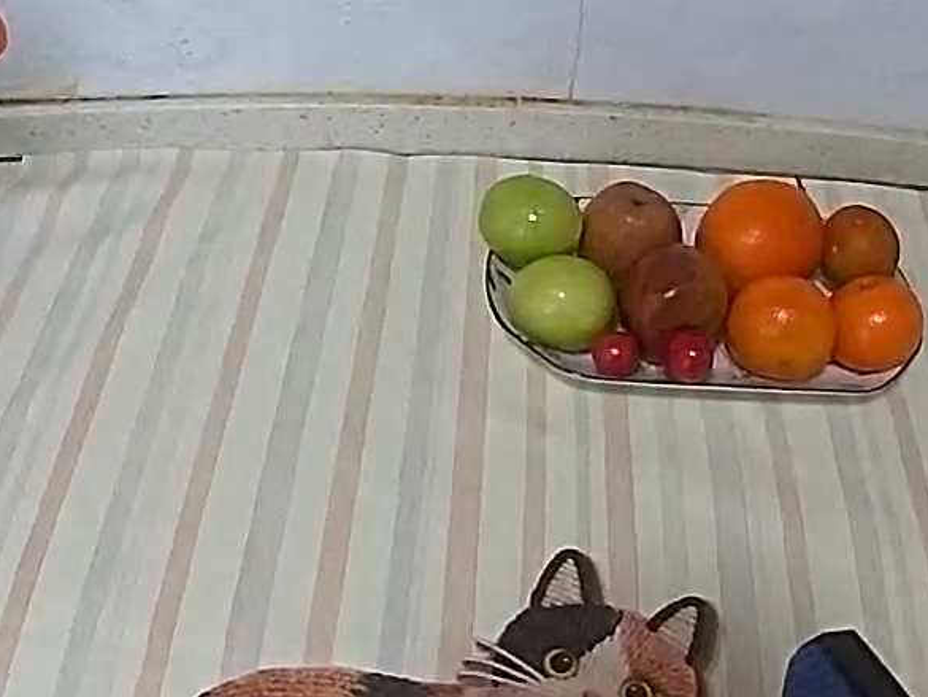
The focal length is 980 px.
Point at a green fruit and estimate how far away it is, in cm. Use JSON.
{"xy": [530, 218], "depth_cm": 55.8}
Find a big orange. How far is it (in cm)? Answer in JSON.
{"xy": [873, 311], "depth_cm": 51.5}
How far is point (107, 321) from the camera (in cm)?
61.0
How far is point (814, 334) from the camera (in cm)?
50.9
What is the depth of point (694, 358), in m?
0.513
